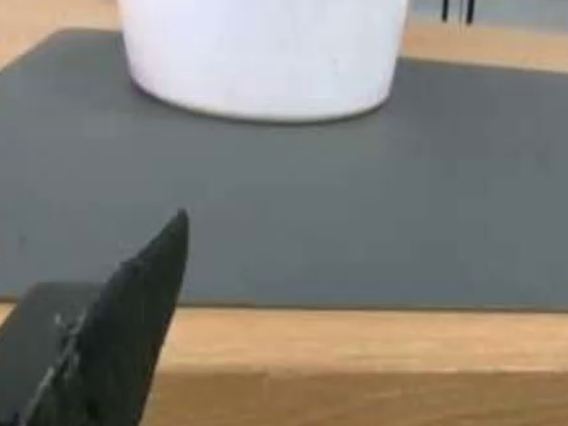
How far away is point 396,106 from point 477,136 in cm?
7.1

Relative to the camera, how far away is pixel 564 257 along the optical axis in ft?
0.990

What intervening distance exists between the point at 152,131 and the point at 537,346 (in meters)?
0.255

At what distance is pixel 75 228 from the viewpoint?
0.301 m

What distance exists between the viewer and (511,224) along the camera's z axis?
0.329 metres

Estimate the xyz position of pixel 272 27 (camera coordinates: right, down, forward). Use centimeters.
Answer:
(-0.5, -8.5, 39.8)

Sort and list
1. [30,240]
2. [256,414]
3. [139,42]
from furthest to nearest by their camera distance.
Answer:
[139,42] → [30,240] → [256,414]

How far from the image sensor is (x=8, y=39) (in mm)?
581

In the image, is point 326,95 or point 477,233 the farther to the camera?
point 326,95

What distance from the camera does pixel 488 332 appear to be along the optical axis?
0.255 m

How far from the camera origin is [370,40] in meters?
0.430

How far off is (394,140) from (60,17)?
0.396m

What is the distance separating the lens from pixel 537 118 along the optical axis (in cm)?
49.0

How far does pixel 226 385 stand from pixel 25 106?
10.02 inches

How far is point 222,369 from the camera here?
0.239 metres

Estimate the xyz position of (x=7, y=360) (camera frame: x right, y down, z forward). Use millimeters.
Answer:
(-37, 15, 92)

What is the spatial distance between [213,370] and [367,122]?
24.7 centimetres

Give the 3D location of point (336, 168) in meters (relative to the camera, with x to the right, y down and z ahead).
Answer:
(0.032, -0.019, 0.375)

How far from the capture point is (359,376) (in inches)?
9.47

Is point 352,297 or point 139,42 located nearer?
point 352,297

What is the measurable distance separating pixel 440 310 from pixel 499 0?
10.106ft

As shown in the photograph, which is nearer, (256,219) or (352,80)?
(256,219)

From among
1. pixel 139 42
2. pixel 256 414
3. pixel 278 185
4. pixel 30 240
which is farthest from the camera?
pixel 139 42
